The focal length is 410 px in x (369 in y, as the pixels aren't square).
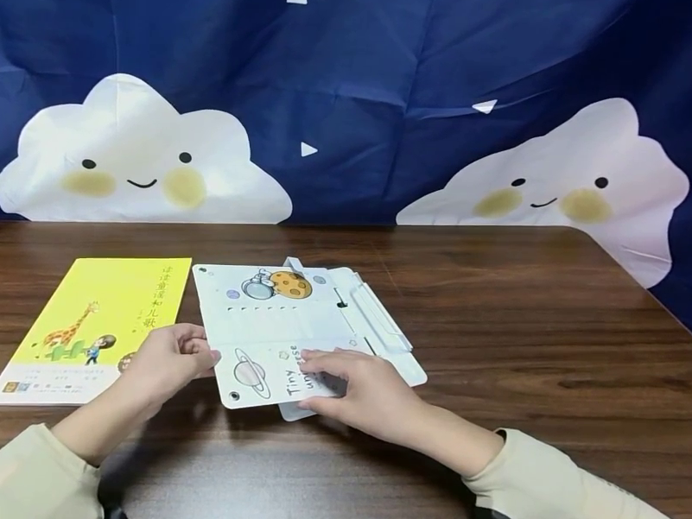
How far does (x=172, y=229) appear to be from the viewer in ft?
2.11

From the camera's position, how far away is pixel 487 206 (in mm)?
697

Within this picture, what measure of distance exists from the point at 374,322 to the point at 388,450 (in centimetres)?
16.3

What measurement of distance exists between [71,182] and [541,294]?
71.1 cm

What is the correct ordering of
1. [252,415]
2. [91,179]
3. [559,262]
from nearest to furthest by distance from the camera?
[252,415]
[91,179]
[559,262]

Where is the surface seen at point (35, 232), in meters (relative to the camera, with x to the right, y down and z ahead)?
(-0.501, -0.048, 0.608)

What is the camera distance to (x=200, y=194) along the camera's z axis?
62.3 cm

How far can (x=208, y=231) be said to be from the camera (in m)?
0.64

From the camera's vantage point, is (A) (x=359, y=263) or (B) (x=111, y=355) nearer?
(B) (x=111, y=355)

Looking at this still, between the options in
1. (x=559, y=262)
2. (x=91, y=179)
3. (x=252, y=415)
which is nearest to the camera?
(x=252, y=415)

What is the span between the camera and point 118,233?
0.62 metres

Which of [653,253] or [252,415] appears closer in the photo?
[252,415]

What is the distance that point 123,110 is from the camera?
0.51m

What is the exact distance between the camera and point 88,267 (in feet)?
1.80

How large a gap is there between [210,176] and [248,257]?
0.15 meters

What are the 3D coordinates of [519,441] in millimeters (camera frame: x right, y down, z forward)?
(128, 151, 335)

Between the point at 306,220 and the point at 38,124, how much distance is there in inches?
16.49

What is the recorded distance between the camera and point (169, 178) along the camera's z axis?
617 mm

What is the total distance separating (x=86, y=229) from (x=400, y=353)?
526 millimetres

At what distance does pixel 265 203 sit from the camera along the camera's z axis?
624mm

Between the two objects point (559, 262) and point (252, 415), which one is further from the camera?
point (559, 262)

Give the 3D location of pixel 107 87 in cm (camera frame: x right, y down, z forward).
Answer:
(-30.9, -25.0, 49.2)

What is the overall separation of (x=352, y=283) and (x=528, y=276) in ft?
0.84
